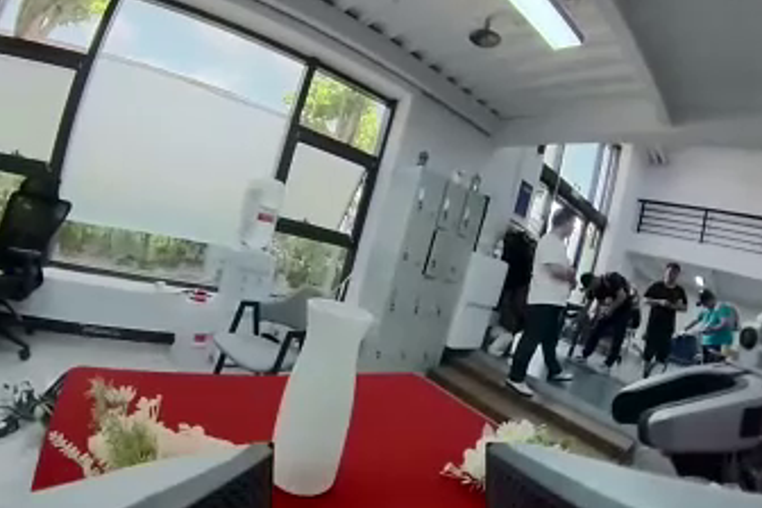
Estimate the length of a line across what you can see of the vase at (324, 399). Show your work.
True size ≈ 8.5 cm
Endpoints: (285, 390), (353, 406)
Size in pixels = √((353 - 285)² + (406 - 390)²) = 70 px
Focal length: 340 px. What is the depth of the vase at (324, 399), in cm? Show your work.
Depth = focal length · true size / size in pixels = 340 · 8.5 / 70 = 41.3 cm
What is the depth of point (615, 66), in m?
2.10
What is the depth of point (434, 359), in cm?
342.1
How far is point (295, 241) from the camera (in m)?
3.20
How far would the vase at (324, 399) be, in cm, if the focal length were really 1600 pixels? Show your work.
Depth = focal length · true size / size in pixels = 1600 · 8.5 / 70 = 194.3 cm
